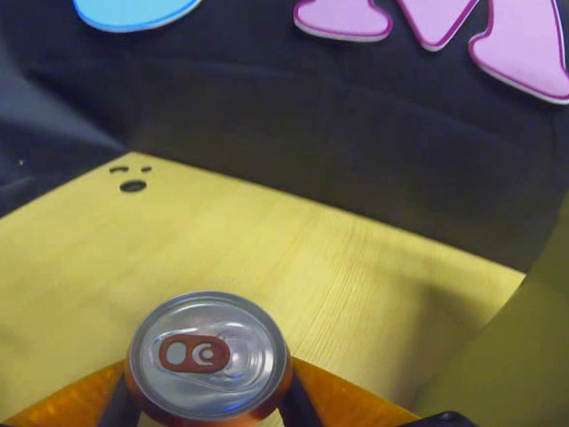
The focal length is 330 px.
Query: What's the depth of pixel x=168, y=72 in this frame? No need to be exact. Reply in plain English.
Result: Pixel x=168, y=72 sits 0.45 meters from the camera.
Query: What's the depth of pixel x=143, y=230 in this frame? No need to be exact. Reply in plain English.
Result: Pixel x=143, y=230 sits 0.46 meters from the camera.
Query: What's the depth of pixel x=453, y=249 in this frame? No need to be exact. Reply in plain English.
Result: Pixel x=453, y=249 sits 0.51 meters from the camera.
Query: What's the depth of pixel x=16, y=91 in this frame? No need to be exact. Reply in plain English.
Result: Pixel x=16, y=91 sits 0.48 meters from the camera.
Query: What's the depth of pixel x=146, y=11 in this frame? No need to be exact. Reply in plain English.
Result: Pixel x=146, y=11 sits 0.34 meters from the camera.
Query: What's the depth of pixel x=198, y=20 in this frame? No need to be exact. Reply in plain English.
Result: Pixel x=198, y=20 sits 0.36 meters from the camera.
